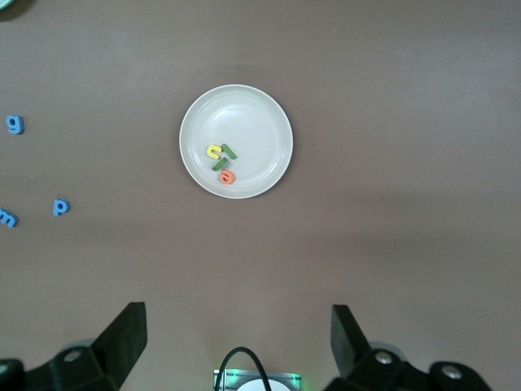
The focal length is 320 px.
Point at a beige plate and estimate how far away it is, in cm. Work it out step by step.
Pixel: (253, 114)
Edge pixels: (236, 85), (236, 199)
Apparent span = 199 - 85 = 114 px
Real span ≈ 19.9 cm
Depth = focal length · real span / apparent span = 320 · 19.9 / 114 = 55.9 cm
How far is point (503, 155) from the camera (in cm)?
57.1
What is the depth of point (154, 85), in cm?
55.3
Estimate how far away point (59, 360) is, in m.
0.103
